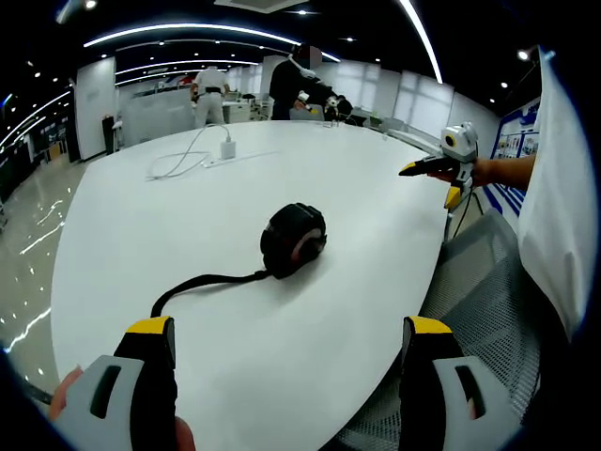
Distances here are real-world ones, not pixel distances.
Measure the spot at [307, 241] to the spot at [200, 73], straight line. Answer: The distance is about 9.9 ft.
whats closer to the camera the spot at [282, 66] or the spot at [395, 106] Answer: Pretty sure it's the spot at [282, 66].
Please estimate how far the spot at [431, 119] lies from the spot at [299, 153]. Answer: Roughly 17.4 ft in a straight line.
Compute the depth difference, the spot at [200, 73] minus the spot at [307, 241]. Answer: That's about 5.4 ft.
